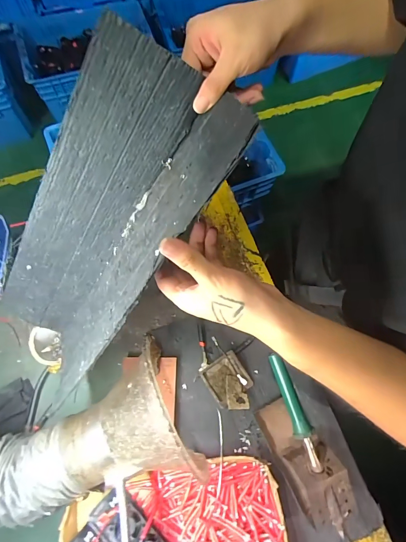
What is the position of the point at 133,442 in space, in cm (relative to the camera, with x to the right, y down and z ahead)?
(-8.6, 21.4, 39.1)

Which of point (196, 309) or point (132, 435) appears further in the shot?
point (132, 435)

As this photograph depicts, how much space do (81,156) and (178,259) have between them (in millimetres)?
175

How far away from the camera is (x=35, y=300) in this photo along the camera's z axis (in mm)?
482

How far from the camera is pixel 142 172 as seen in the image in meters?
0.366

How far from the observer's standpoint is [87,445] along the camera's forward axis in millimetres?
411

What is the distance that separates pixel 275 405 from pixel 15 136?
68.96 inches

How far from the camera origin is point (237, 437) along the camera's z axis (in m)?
0.521

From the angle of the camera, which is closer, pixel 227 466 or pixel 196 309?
pixel 196 309

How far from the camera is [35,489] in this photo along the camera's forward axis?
1.324 feet

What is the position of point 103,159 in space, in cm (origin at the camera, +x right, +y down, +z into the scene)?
(-11.0, -12.3, 34.8)

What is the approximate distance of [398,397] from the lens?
26.9cm

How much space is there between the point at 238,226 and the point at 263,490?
0.468 metres

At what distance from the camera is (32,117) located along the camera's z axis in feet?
5.934

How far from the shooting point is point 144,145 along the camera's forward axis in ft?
1.122

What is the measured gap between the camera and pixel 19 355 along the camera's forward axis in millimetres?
558

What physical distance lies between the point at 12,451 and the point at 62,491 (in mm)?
91

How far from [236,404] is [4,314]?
1.485 ft

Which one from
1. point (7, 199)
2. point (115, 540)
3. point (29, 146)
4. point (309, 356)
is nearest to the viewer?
point (309, 356)

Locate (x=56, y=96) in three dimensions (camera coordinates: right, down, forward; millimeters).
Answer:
(-678, -810, 1463)

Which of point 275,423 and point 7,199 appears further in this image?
point 7,199

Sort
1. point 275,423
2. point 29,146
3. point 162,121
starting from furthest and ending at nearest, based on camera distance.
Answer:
point 29,146 > point 275,423 > point 162,121

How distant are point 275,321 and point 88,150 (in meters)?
0.263
